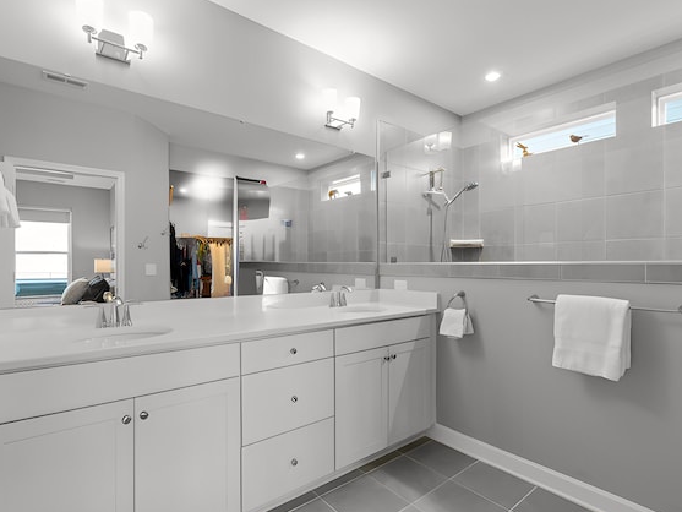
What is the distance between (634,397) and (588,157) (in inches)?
70.4

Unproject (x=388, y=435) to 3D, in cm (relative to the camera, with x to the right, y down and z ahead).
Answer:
(27, 103, 203)

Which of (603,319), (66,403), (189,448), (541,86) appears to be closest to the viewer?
(66,403)

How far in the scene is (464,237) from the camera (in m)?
3.20

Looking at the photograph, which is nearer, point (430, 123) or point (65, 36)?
point (65, 36)

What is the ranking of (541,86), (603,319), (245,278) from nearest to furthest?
(603,319) < (245,278) < (541,86)

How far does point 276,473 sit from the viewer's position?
1539mm

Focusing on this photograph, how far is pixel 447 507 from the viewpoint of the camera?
1683 millimetres

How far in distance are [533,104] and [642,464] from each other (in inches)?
106

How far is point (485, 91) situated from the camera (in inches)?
122

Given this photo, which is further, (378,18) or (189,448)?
(378,18)

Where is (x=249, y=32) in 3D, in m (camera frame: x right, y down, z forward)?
(-0.55, -1.33, 2.08)

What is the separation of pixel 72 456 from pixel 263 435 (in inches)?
26.7

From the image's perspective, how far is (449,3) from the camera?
2033 mm

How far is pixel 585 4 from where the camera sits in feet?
6.79

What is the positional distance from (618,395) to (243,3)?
2737 mm

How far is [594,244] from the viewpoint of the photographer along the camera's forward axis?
8.56ft

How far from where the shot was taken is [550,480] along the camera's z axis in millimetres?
1832

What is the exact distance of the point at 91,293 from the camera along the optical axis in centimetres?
153

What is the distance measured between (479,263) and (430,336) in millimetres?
565

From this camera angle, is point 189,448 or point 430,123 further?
point 430,123

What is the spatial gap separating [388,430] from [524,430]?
0.72 meters

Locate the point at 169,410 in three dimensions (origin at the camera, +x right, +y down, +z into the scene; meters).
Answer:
(-0.62, 0.56, 1.25)
